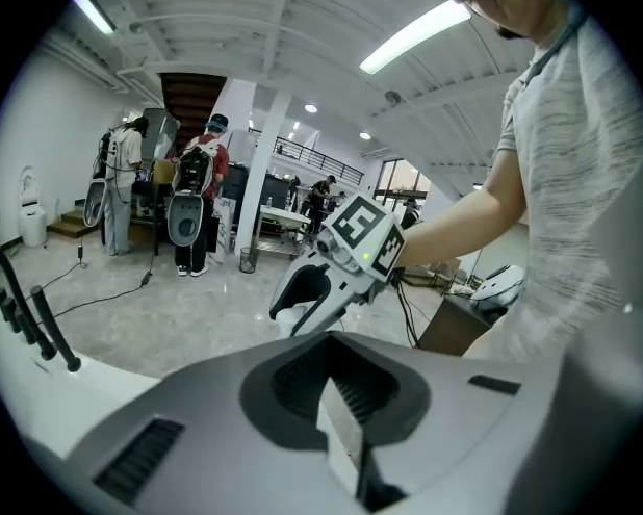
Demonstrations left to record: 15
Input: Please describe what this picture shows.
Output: A wide-angle view shows a person in a grey short-sleeved shirt beside a hand-held gripper bearing black-and-white square markers, with other people standing in a large white-walled room behind.
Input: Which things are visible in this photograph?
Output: A gripper with square markers, several people, backpacks, cables, a white pillar, a staircase and ceiling lights are visible.
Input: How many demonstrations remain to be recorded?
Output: 15 demonstrations.
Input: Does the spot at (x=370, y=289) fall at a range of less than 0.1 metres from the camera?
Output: no
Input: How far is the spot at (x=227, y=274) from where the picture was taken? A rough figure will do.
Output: about 1.7 metres
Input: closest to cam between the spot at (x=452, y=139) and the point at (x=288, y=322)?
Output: the point at (x=288, y=322)
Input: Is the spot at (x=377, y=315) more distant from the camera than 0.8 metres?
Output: yes
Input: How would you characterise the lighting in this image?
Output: Bright indoor lighting from ceiling lamps.
